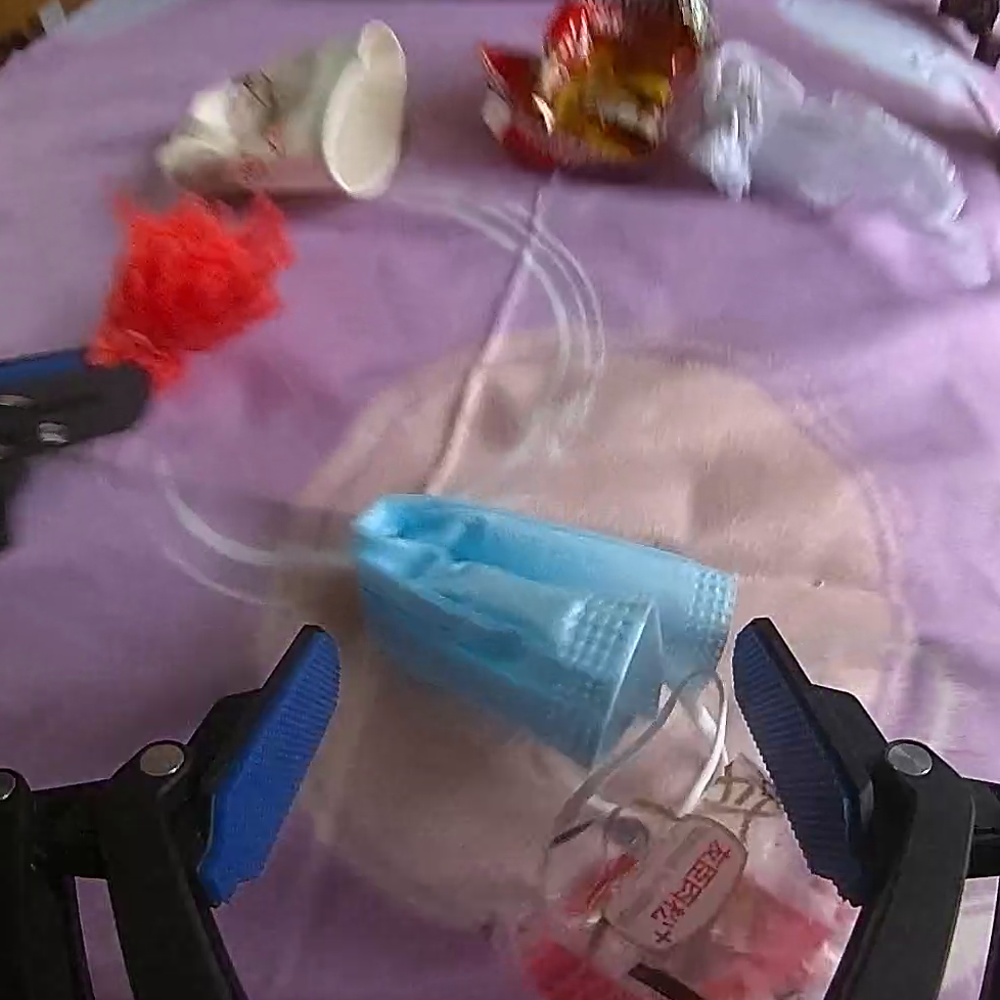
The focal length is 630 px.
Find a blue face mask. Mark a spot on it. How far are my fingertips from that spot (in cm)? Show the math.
Where the fingertips would meet: at (545, 640), depth ≈ 12.9 cm
Blue face mask: at (557, 627), depth ≈ 10.3 cm
Ahead = object depth − fingertip depth = 10.3 − 12.9 = -2.6 cm
Right of the fingertips ≈ 0.2 cm
Down from the fingertips ≈ -1.0 cm
Straight-line distance = √(ahead² + right² + down²) = √((-2.6)² + 0.2² + (-1.0)²) = 2.8 cm
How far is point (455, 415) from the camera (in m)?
0.17
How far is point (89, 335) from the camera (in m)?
0.18
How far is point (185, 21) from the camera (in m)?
0.31
